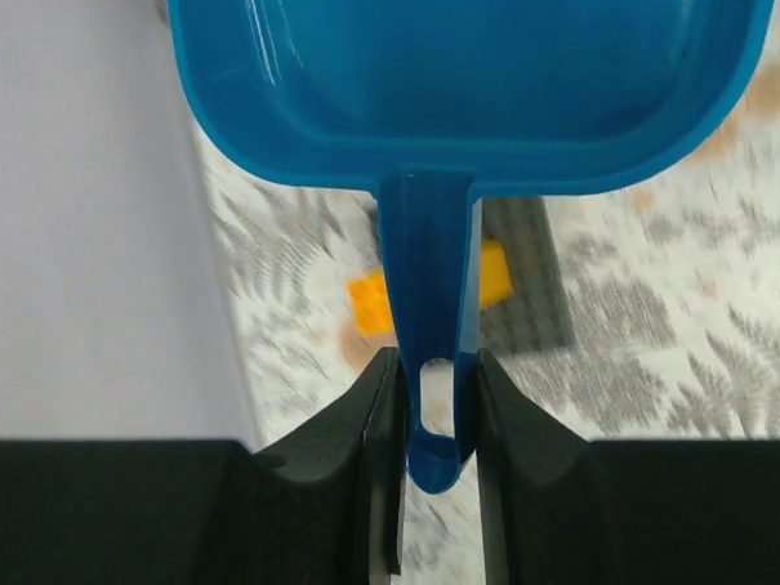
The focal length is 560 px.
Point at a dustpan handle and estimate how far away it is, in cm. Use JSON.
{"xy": [427, 205], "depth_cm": 11.8}
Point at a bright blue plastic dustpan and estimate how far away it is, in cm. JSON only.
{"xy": [438, 88], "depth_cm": 12.6}
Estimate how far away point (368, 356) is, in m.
0.438
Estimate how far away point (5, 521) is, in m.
0.031
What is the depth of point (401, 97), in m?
0.128
